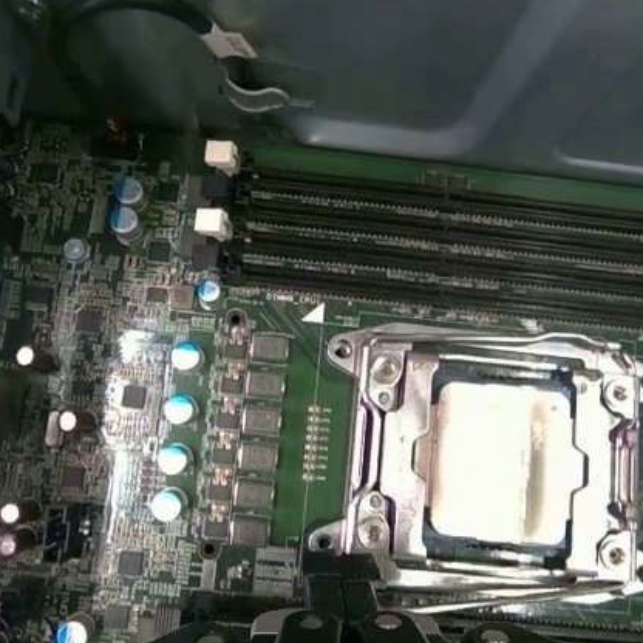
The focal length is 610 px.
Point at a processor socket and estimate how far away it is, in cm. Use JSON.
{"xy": [493, 470], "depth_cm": 17.3}
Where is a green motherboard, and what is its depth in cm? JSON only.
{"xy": [112, 308], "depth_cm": 18.3}
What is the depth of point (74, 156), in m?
0.19
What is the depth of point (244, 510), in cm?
17.5
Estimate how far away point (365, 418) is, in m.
0.18
